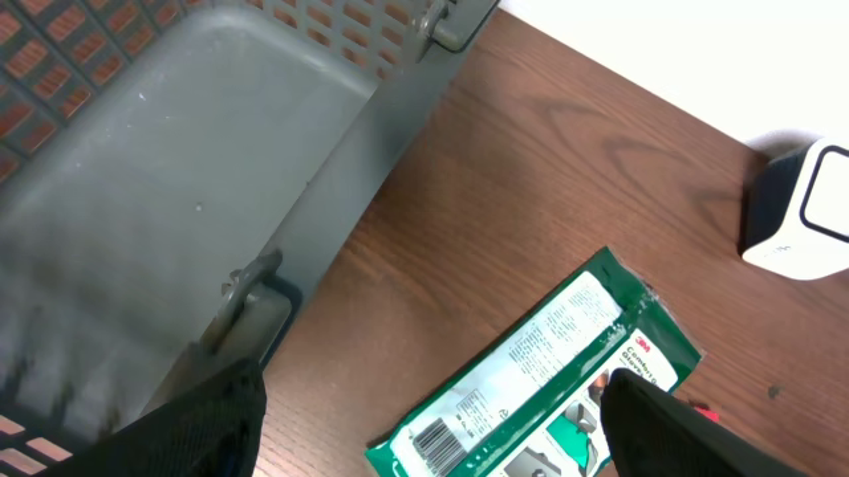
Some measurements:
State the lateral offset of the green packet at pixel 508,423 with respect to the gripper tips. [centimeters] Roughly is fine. right by 7
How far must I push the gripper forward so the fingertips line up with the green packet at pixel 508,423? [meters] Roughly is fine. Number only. 0.18
